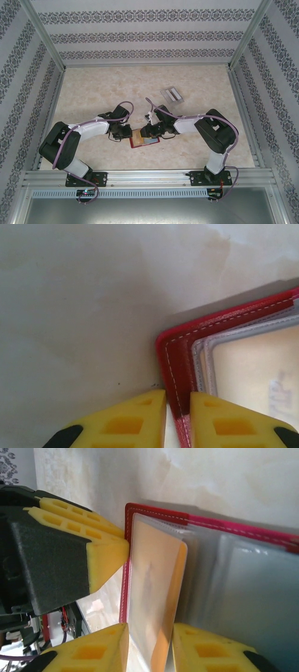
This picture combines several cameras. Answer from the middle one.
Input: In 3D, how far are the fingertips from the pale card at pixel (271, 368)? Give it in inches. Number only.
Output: 1.6
